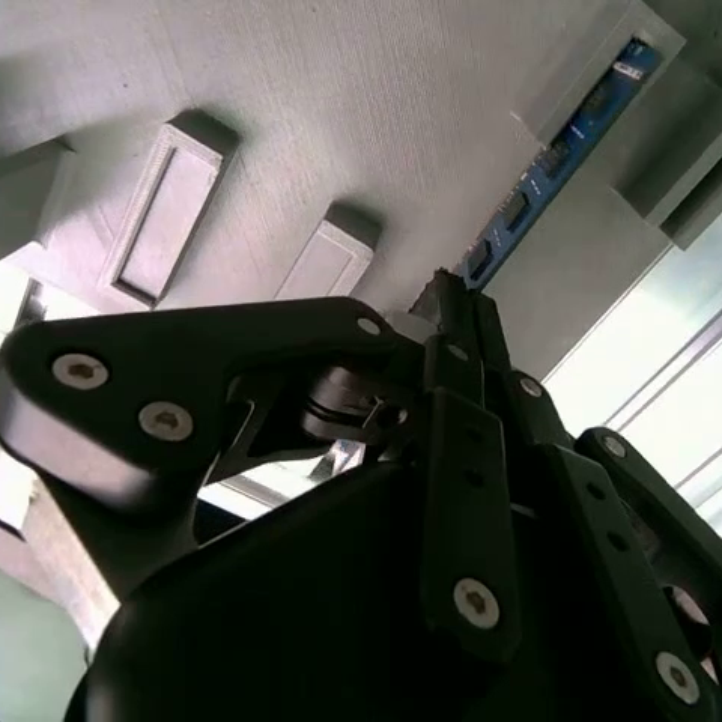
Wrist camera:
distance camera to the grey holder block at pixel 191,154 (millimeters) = 155
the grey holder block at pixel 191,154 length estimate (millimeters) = 59
